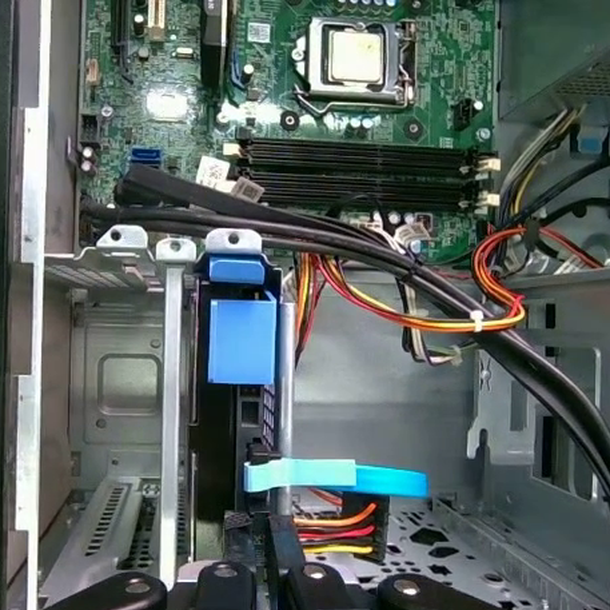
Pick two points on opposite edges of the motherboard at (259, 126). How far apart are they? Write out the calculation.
Real span ≈ 24.4 cm
Endpoints: (81, 123), (493, 131)
Span in the image = sqrt((493 - 81)^2 + (131 - 123)^2) = 412 px
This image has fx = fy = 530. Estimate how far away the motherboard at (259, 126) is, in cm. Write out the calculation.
Distance = focal length * real span / span in the image = 530 * 24.4 / 412 = 31.4 cm
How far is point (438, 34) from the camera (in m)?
0.32
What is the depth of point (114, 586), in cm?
10.7
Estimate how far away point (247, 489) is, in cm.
15.5
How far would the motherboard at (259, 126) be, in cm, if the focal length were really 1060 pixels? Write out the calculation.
Distance = focal length * real span / span in the image = 1060 * 24.4 / 412 = 62.8 cm
